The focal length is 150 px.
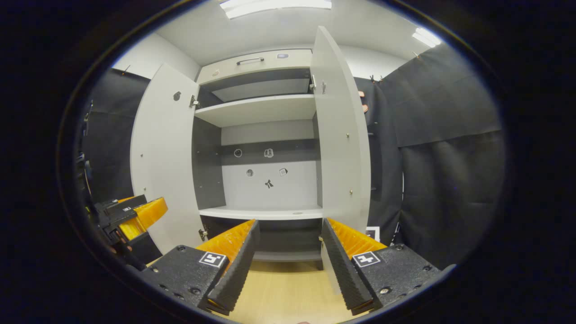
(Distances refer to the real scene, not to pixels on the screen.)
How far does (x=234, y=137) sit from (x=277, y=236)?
23.84 inches

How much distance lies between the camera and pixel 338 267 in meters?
0.076

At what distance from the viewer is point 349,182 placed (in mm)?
212

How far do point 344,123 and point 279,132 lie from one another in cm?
47.0

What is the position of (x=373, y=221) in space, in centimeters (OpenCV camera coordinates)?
(66.0, 49.3, 91.3)

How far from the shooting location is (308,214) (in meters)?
0.450

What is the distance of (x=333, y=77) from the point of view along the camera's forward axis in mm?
220

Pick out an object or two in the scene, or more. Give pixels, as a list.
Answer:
- light wooden floor (288, 292)

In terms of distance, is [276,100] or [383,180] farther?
[383,180]

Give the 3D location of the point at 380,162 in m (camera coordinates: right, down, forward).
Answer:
(0.652, -0.023, 0.893)

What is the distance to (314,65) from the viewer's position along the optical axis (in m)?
0.356

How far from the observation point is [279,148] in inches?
25.98

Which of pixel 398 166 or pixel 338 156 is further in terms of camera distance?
pixel 398 166

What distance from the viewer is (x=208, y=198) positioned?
0.526 meters

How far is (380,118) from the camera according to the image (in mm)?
900

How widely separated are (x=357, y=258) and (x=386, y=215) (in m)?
1.184

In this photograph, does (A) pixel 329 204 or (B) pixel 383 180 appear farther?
(B) pixel 383 180

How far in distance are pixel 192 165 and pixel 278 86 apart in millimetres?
518
